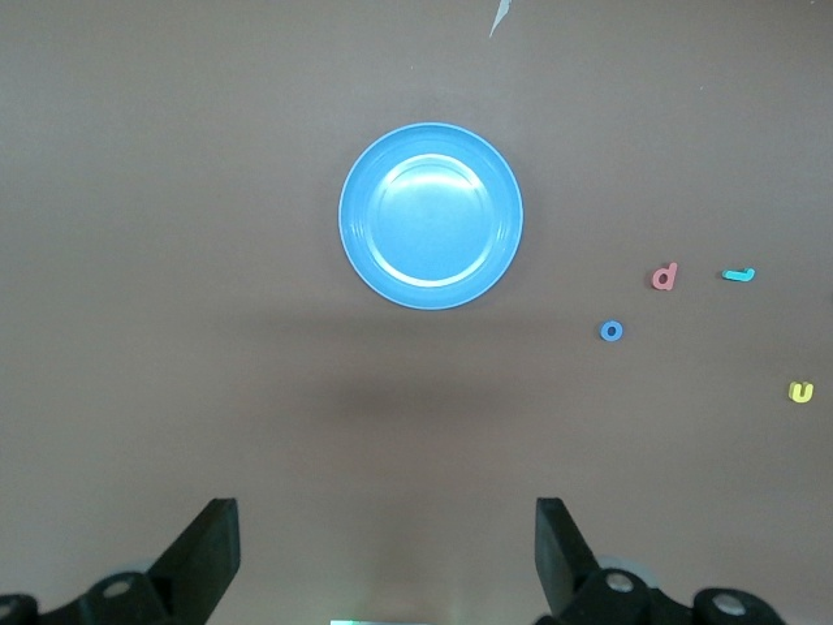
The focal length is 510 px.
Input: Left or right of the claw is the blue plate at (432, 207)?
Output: Right.
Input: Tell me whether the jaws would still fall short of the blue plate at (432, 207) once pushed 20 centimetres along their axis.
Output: Yes.
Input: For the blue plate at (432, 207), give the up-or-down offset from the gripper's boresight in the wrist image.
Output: Up by 14.9 centimetres.
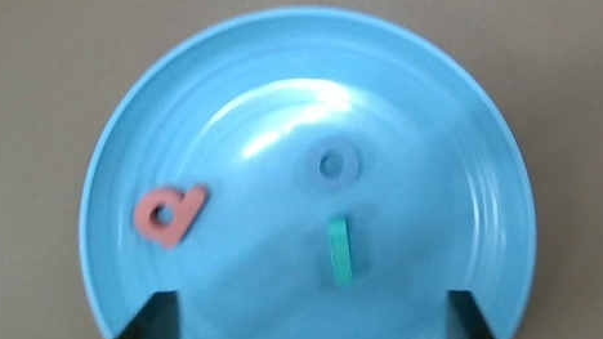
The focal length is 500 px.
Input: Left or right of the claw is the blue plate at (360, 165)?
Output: Right.
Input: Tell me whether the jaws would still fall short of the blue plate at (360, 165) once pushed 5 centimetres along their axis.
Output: Yes.
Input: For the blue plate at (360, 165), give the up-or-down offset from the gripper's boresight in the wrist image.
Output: Up by 3.3 centimetres.
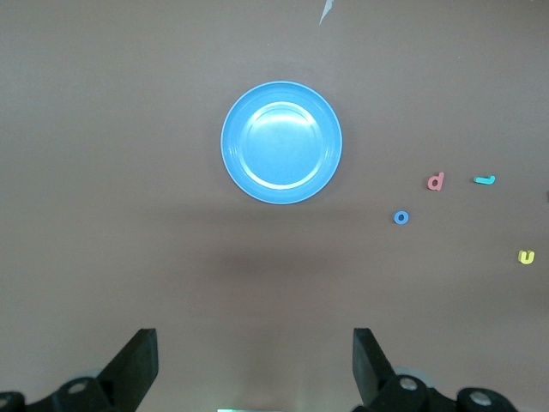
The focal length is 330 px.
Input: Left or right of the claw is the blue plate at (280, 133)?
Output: Right.
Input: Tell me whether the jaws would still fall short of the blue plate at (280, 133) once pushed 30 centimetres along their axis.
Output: Yes.
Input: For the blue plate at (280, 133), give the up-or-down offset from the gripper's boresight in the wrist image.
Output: Up by 15.5 centimetres.
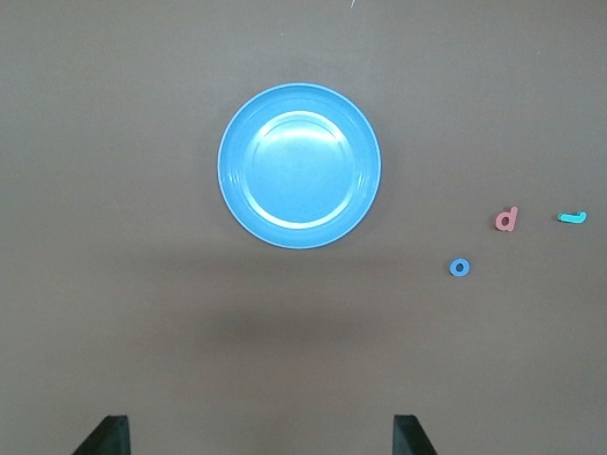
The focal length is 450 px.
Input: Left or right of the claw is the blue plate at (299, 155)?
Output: Right.
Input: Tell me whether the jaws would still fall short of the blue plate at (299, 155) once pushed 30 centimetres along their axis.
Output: Yes.
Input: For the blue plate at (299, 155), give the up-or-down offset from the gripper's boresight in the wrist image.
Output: Up by 15.2 centimetres.
